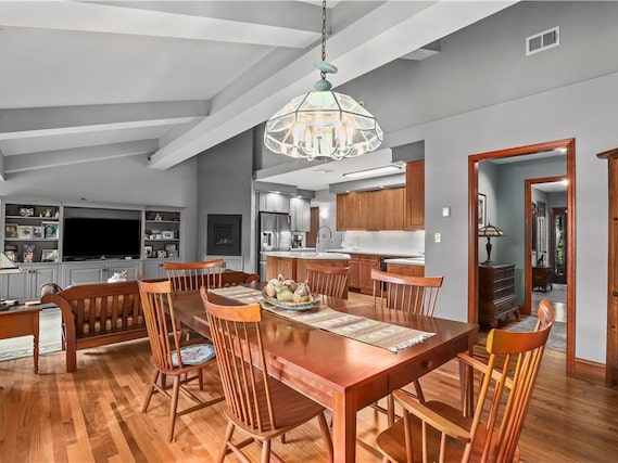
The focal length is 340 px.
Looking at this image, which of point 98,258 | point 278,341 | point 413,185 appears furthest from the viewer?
point 98,258

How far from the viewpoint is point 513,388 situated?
1104 millimetres

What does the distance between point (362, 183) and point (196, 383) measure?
213 inches

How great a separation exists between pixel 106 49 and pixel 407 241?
5926 mm

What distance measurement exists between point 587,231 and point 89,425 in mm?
4211

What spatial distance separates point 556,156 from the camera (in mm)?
4879

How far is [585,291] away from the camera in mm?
2989

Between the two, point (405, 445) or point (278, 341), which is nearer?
point (405, 445)

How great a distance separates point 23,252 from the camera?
6.05 m

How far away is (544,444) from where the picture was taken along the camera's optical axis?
2.01 meters

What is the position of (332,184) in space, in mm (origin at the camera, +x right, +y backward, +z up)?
(568, -7929, 1105)

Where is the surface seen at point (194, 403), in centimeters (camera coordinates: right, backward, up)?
(-85, -251, -128)

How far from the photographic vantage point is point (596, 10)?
2927mm

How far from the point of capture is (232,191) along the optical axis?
7.84 m

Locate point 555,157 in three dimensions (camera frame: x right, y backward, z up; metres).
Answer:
(3.62, -4.90, 1.08)

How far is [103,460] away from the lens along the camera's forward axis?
1882mm

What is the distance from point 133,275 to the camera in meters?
6.97

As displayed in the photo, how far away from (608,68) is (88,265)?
7869mm

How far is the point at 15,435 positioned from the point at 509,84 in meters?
5.03

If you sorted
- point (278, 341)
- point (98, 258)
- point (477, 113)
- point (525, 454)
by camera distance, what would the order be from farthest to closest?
point (98, 258) → point (477, 113) → point (525, 454) → point (278, 341)

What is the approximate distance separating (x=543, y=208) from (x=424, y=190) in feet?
18.5

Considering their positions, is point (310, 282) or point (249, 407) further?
point (310, 282)

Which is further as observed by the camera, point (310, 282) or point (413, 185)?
point (413, 185)
